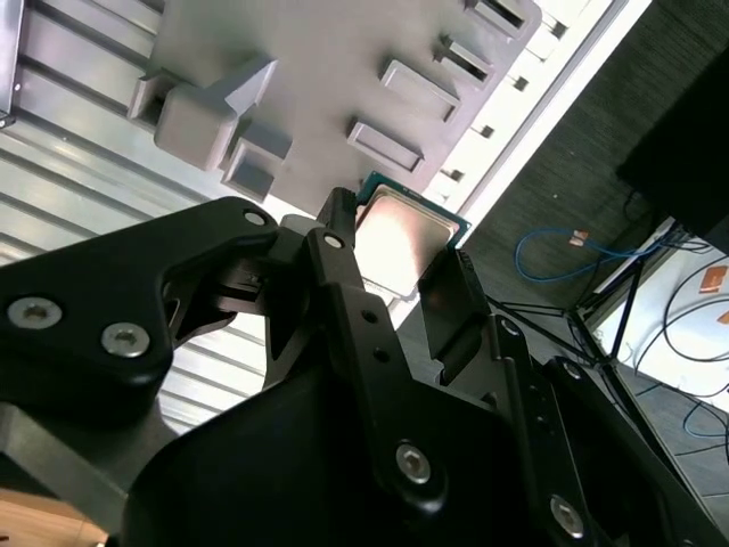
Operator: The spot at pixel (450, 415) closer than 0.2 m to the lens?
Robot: yes
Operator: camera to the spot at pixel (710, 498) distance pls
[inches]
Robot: Looks like 84.1 in.
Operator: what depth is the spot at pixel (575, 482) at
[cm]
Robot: That's 7.5 cm.
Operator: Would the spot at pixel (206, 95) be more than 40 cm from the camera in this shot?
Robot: no
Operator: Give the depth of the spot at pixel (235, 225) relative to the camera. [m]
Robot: It's roughly 0.101 m from the lens.
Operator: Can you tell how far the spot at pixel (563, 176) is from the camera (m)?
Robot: The camera is 1.253 m from the spot at pixel (563, 176).
